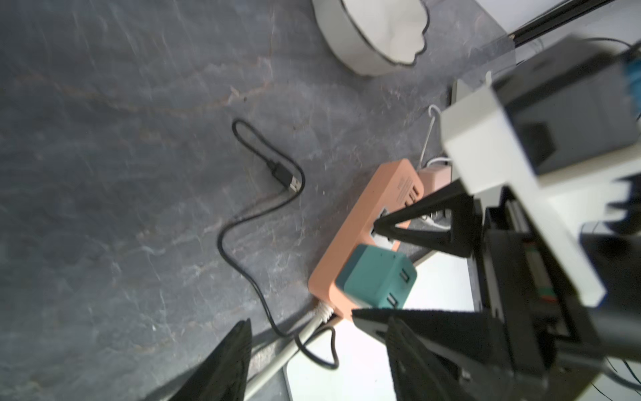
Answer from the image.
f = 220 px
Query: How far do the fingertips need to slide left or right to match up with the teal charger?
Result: 40 mm right
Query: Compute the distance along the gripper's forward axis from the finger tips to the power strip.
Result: 99 mm
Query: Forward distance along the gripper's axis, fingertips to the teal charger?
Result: 55 mm
